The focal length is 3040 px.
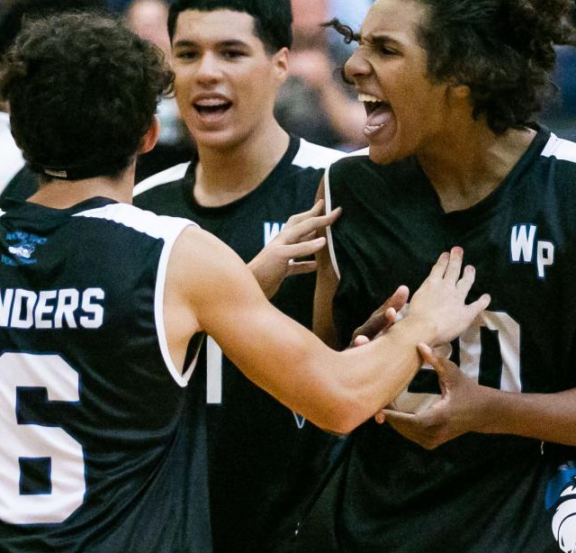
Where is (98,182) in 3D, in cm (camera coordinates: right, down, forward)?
(-30, -15, 488)

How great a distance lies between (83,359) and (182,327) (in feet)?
0.55

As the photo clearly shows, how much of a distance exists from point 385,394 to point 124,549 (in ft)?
1.79

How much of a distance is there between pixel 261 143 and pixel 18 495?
91.1 inches

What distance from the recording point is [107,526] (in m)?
4.62

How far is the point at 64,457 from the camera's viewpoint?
15.1 feet

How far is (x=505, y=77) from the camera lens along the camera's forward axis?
5207mm

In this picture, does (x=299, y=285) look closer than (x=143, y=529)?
No

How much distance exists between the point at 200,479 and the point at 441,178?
0.87m

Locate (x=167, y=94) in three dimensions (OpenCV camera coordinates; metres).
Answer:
(-0.21, -0.32, 5.32)

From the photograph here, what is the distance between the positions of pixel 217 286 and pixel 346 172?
1.07m

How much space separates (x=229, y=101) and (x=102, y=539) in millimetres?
2325

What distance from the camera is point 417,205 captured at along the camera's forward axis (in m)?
5.44

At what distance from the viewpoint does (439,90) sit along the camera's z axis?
5257 mm

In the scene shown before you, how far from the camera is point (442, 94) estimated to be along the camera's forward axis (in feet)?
17.3

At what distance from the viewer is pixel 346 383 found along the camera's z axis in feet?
15.9

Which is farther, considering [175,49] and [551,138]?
[175,49]

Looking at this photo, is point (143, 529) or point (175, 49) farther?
point (175, 49)

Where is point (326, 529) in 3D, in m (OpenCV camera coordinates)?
(0.07, 0.45, 5.44)

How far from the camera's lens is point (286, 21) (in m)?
7.12

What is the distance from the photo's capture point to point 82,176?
16.0ft
